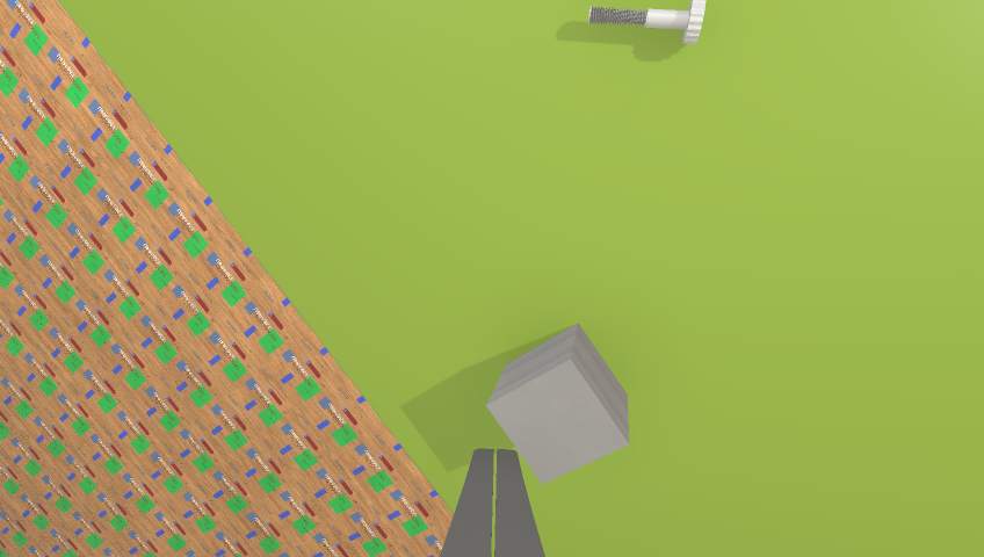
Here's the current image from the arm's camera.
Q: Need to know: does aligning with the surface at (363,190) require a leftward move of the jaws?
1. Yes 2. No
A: 1
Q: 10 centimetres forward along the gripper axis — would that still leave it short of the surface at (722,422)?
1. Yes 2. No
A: 2
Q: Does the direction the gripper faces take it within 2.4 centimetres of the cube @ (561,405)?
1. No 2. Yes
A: 1
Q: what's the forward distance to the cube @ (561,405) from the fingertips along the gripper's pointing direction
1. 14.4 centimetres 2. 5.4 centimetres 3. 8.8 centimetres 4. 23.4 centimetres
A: 2
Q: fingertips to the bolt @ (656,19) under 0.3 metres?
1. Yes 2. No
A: 1
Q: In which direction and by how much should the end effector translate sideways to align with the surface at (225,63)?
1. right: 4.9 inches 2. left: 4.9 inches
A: 2
